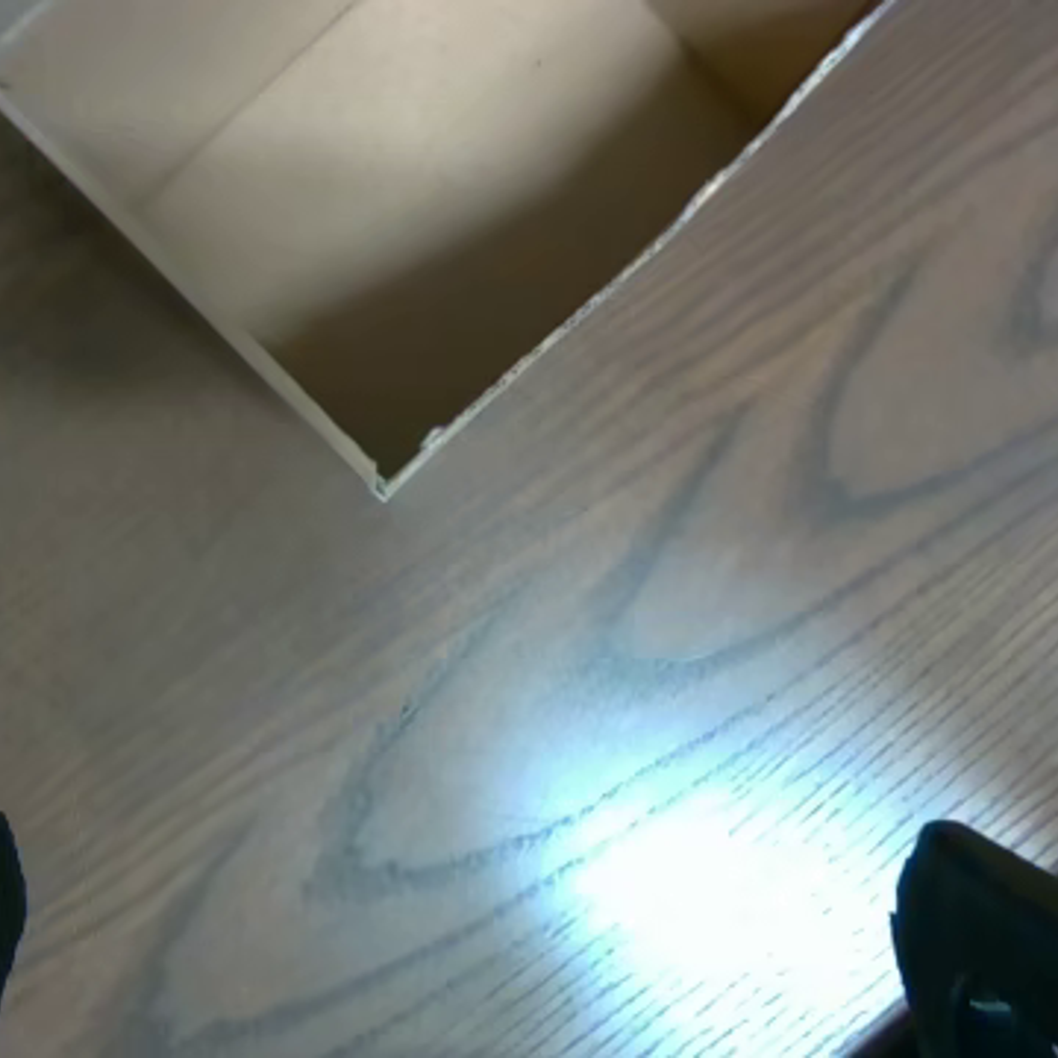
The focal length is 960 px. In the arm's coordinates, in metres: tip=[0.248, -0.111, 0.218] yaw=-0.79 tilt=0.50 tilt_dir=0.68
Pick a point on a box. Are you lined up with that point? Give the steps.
Box: at (392, 171)
Spot straight below the gripper: (414, 656)
Gap right in the image ≈ -0.009 m
Gap up in the image ≈ 0.165 m
Image right, in the arm's axes = (cos(yaw), sin(yaw)) = (cos(-0.79), sin(-0.79)) = (0.704, -0.710)
Image up, in the arm's axes = (-sin(yaw), cos(yaw)) = (0.710, 0.704)
Move = gap right × image right + gap up × image up = -0.009 × (0.704, -0.710) + 0.165 × (0.710, 0.704) = (0.111, 0.123) m
Goal = tip + move = (0.248, -0.111) + (0.111, 0.123) = (0.359, 0.012) m
Length of the move = √(0.111² + 0.123²) = 0.166 m
Lined up (within 0.02 m)? 0.166 ≥ 0.02, so no
